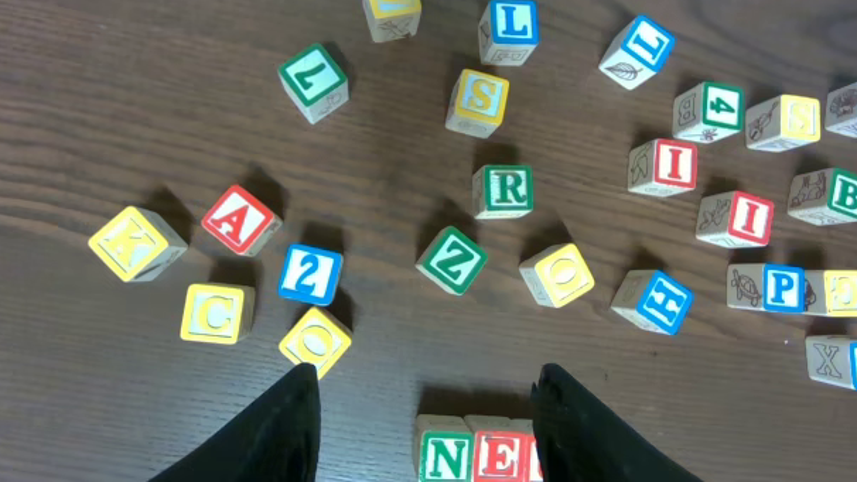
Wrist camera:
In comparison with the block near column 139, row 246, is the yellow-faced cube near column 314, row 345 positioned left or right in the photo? right
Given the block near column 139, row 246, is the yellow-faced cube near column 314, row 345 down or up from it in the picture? down
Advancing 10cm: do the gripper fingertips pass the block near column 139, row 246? no
